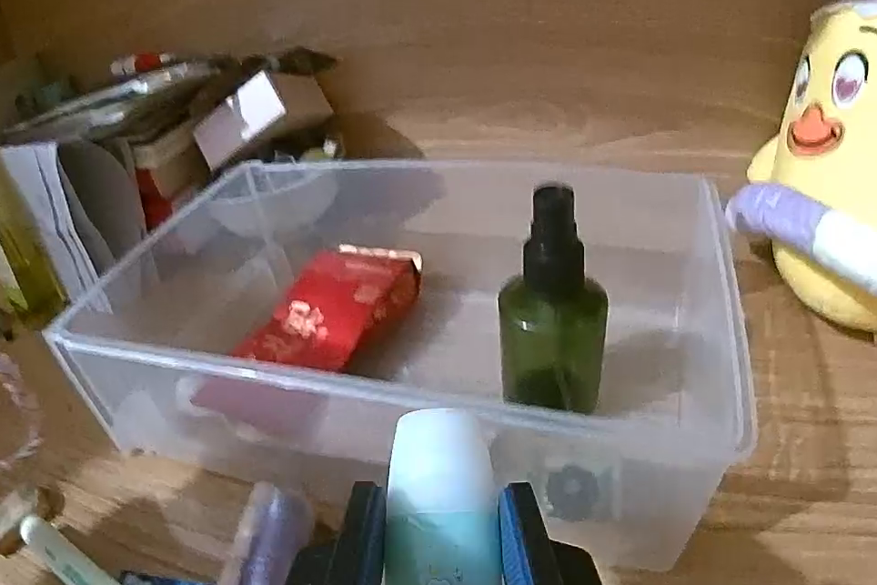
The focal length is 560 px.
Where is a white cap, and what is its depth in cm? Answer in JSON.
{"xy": [441, 464], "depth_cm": 11.3}
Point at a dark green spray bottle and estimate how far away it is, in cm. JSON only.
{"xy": [555, 319], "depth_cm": 19.5}
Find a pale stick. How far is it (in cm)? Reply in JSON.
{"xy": [83, 577], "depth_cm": 17.0}
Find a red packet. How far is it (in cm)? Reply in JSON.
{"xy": [336, 307], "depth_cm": 26.8}
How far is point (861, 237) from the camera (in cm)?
17.5
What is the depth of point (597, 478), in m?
0.14
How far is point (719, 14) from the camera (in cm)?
26.5
